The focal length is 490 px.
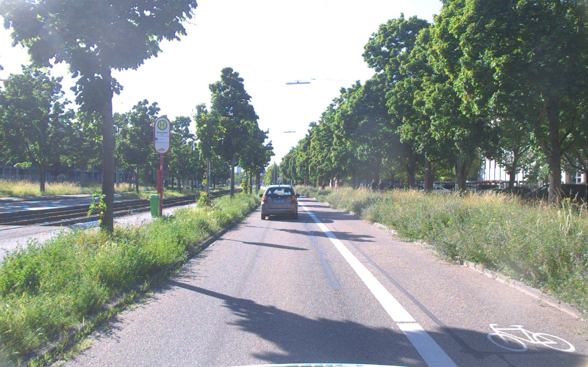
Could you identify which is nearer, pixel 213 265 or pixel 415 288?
pixel 415 288

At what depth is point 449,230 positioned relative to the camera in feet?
34.0

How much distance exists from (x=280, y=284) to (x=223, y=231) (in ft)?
27.7

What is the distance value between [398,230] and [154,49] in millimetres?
8168

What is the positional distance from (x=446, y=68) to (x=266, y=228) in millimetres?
10321

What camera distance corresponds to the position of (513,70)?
17.1 m

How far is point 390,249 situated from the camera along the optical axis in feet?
38.6

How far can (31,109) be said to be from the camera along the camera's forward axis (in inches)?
1751

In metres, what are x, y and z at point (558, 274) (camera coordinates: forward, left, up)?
(6.79, -3.56, -1.23)

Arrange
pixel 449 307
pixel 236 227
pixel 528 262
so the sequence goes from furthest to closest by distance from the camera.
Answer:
pixel 236 227 > pixel 528 262 > pixel 449 307

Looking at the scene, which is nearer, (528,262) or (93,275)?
(93,275)

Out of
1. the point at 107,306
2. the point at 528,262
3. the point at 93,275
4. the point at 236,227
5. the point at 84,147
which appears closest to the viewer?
the point at 107,306

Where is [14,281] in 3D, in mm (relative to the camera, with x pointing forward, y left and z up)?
(5968, 3427, -1161)

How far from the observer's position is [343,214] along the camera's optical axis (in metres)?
26.4

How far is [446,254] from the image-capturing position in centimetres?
1013

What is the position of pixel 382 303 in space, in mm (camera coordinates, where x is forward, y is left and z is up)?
(6488, -1091, -1542)

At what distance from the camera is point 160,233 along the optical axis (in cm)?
1047

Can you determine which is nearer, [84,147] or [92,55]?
[92,55]

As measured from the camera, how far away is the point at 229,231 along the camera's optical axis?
641 inches

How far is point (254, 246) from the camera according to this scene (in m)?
12.4

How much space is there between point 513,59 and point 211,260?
41.5 ft

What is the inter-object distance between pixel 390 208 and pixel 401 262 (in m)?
8.97

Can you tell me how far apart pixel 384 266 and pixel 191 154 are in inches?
2586
